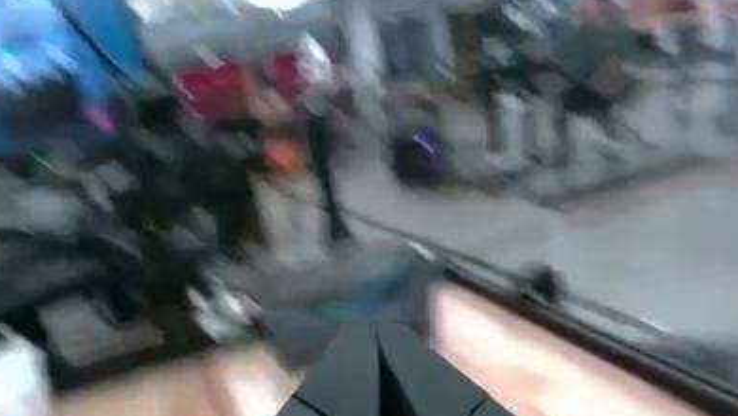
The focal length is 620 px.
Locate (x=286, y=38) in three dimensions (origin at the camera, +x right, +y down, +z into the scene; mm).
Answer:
(-517, -1044, 3834)

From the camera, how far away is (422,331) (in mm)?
694

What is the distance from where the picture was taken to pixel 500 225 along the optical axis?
4.133 metres

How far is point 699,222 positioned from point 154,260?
3587mm

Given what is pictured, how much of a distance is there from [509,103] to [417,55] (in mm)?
771

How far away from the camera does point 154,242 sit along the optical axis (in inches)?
27.45

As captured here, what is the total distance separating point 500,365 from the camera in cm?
61.7

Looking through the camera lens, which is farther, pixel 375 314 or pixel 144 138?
pixel 375 314

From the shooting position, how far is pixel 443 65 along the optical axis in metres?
4.567

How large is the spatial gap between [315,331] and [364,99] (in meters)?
4.002

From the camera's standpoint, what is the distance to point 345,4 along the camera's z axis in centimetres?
433.2

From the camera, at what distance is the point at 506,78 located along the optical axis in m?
4.590

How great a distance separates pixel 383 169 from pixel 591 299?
2202 mm

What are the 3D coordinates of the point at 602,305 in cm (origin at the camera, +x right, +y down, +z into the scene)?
(101.8, 43.1, 277.2)

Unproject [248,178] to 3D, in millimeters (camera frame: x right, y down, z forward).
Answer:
(-125, -30, 630)

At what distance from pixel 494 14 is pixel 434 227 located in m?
1.565

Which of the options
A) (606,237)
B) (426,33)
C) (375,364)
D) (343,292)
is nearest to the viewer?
(375,364)

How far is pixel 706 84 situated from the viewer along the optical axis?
4.714m

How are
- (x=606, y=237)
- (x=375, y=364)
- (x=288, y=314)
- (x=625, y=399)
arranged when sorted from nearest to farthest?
(x=375, y=364), (x=625, y=399), (x=288, y=314), (x=606, y=237)

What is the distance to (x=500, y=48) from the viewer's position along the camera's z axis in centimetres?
453.8

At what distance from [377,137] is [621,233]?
1.821 meters

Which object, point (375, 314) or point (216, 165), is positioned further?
point (375, 314)

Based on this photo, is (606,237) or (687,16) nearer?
(606,237)
